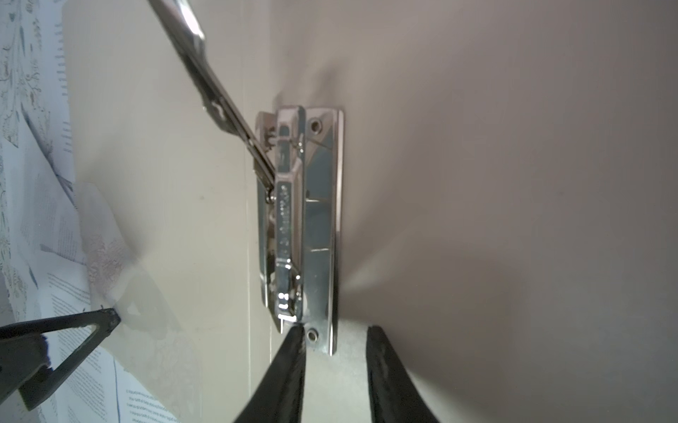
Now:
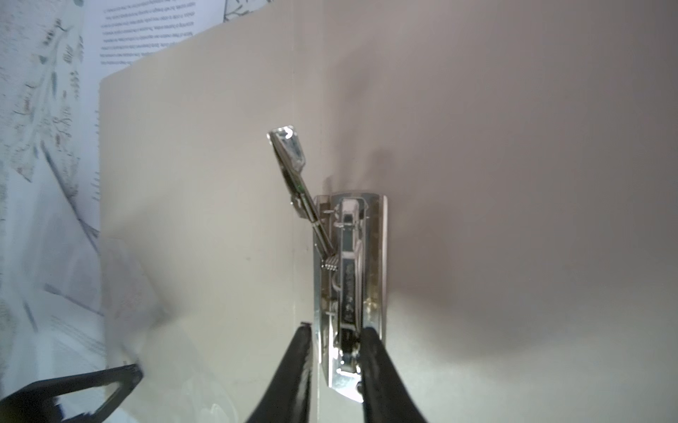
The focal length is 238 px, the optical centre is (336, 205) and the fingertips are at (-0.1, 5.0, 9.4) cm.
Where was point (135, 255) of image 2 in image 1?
[104, 198]
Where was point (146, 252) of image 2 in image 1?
[111, 194]
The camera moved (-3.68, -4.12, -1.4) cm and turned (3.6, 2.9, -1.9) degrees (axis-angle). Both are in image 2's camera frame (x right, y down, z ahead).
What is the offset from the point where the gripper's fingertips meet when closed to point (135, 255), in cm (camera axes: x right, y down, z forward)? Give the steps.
Same point in image 1: (104, 198)
Lens distortion: small
With the camera's turn undone = (104, 198) rotated by (-3.6, -2.9, 1.9) degrees = (80, 205)
Parallax in x = 80 − 135 = -55 px
Pixels from centre = 80 − 336 = -256 px
Depth = (focal length × move right − pixels from centre × move ahead) / parallax = (238 × (-3.68) − (-256) × (-1.4)) / (-55) = (-875.84 − 358.4) / (-55) = -1234.24 / (-55) = 22.4 cm
Right of the camera ≈ -19.1 cm
Down from the camera ≈ 4.4 cm
From the fingertips = (right, down, depth) − fingertips = (-19.1, 4.4, 22.4) − (-0.1, 5.0, 9.4) = (-19.0, -0.6, 13.0) cm
Between the fingers? no
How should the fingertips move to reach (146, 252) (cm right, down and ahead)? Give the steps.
Same point in image 1: (111, 194)
Lens distortion: small
With the camera's turn undone = (111, 194) rotated by (-3.6, -2.9, 1.9) degrees = (88, 201)
Parallax in x = 88 − 146 = -58 px
Pixels from centre = 88 − 336 = -248 px
Depth = (focal length × move right − pixels from centre × move ahead) / parallax = (238 × (-3.68) − (-248) × (-1.4)) / (-58) = (-875.84 − 347.2) / (-58) = -1223.04 / (-58) = 21.1 cm
Right of the camera ≈ -17.0 cm
Down from the camera ≈ 3.9 cm
From the fingertips = (right, down, depth) − fingertips = (-17.0, 3.9, 21.1) − (-0.1, 5.0, 9.4) = (-16.9, -1.1, 11.7) cm
Between the fingers? no
